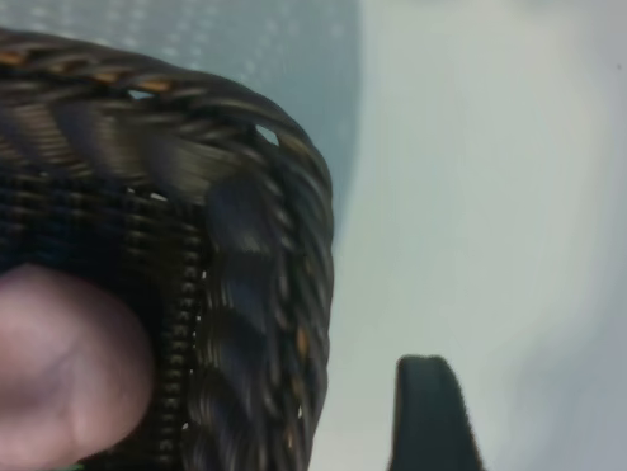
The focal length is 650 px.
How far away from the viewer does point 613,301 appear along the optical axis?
0.289m

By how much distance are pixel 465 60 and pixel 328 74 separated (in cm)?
5.9

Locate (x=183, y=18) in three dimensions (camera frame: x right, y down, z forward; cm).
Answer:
(-5.5, -9.2, 26.9)

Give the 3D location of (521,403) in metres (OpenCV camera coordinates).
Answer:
(0.090, 0.072, 0.293)

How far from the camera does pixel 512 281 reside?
0.941 feet

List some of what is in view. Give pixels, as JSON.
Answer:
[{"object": "peach", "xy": [41, 368]}]

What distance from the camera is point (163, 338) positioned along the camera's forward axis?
0.881 feet

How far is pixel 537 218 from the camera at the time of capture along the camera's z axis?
0.285 meters

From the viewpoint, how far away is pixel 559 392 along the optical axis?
0.292m

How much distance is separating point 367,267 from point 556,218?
3.28 inches

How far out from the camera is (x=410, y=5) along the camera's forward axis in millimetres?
275

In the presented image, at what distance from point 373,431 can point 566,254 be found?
4.46 inches

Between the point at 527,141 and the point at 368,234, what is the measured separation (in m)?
0.078

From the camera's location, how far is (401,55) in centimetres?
27.7

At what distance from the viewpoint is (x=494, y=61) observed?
0.920 ft
